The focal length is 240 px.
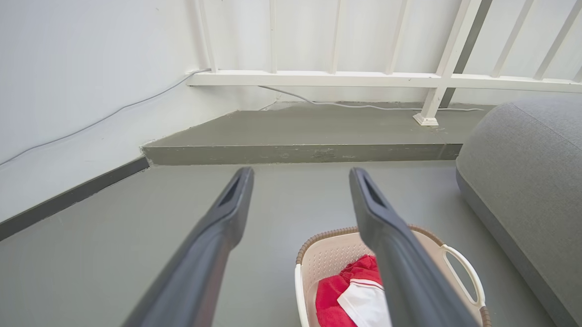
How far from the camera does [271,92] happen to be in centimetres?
103.3

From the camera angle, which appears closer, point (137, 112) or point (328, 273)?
point (328, 273)

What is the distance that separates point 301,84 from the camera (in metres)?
0.805

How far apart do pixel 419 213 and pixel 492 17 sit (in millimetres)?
844

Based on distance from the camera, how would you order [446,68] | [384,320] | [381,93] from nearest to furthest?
[384,320]
[446,68]
[381,93]

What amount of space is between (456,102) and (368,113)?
1.541ft

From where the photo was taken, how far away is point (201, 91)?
2.720 ft

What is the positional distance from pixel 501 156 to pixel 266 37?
2.711 ft

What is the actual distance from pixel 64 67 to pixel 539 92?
1547 mm

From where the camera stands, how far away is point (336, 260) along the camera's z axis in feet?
1.654

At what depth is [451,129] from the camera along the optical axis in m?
0.913

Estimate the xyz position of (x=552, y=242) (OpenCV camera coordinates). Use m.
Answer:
(0.477, 0.144, 0.414)

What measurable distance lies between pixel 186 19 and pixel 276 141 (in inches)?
17.58

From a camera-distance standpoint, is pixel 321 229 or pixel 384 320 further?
pixel 321 229

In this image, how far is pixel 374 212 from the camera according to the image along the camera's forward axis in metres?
0.083

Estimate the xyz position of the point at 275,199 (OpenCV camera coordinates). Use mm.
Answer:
(-46, 107, 718)

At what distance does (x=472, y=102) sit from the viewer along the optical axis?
3.633 feet

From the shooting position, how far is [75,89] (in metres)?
0.571

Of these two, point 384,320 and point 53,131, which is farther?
point 53,131

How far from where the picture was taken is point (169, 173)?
79.4 centimetres

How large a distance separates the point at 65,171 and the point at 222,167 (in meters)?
0.424

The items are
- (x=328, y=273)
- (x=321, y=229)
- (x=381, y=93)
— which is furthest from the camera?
(x=381, y=93)

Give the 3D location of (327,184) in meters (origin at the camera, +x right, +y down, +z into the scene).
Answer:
(0.114, 0.065, 0.771)
